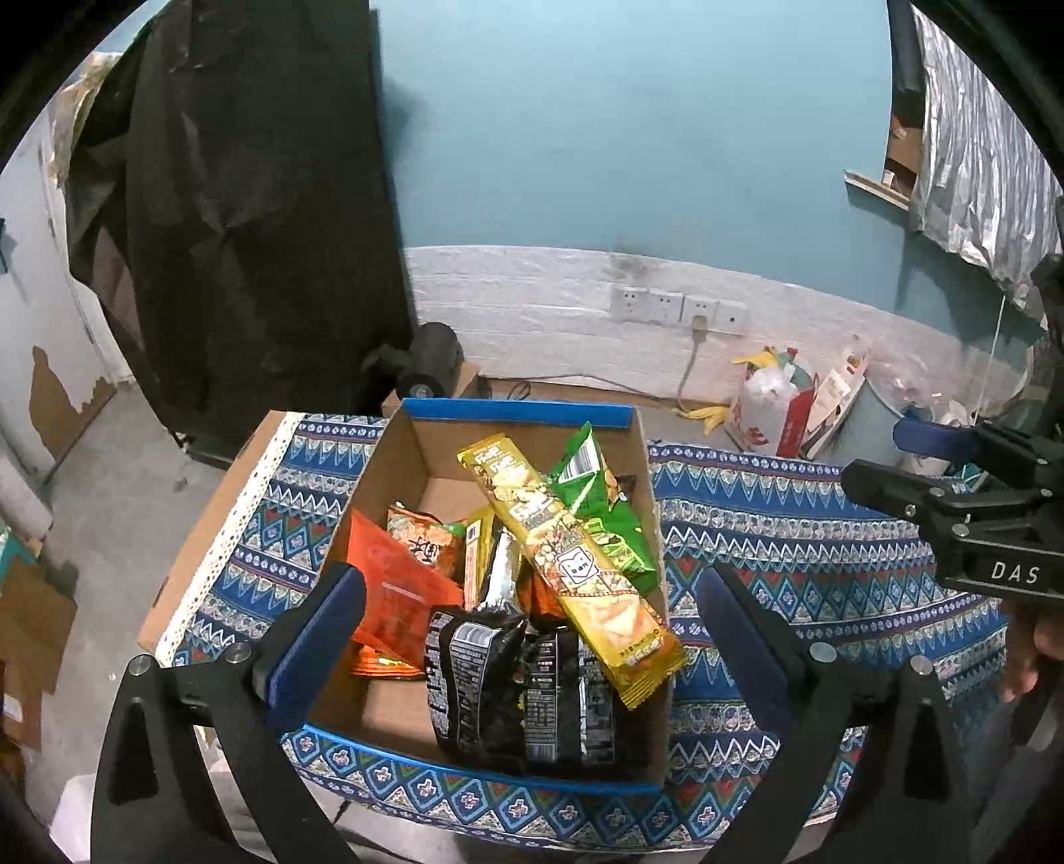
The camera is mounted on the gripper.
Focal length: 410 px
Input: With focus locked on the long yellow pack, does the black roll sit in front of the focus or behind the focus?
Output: Behind the focus
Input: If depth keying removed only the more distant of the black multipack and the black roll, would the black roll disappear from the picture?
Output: Yes
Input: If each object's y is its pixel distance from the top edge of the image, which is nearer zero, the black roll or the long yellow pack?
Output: The black roll
